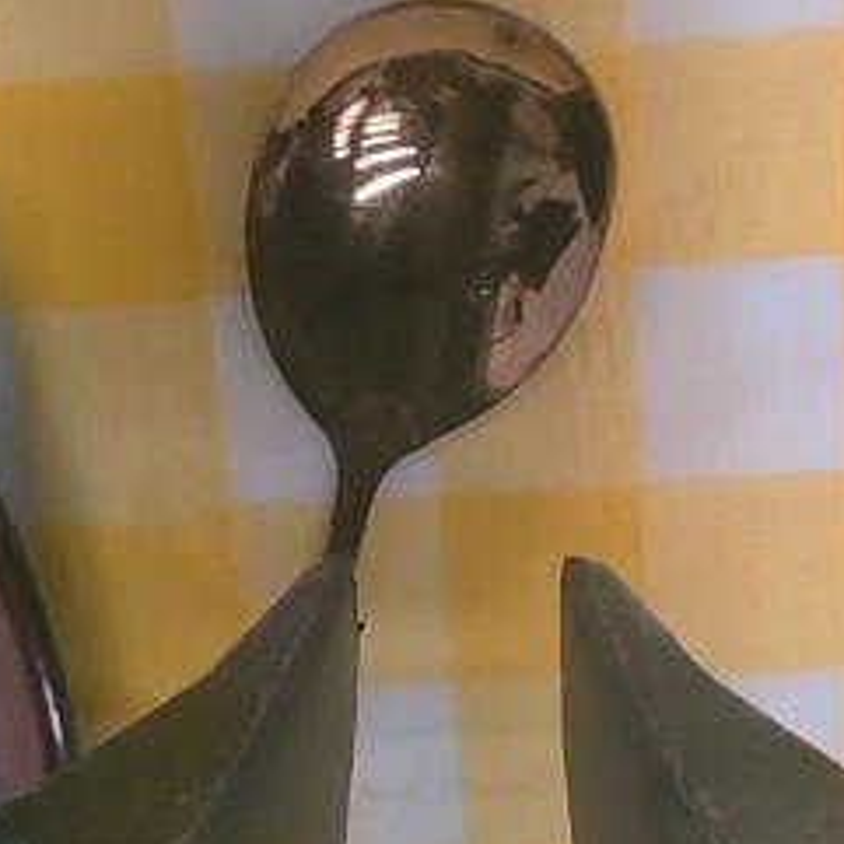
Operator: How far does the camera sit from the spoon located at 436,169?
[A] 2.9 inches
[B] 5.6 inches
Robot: B
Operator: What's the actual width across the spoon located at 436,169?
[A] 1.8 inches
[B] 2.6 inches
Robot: A
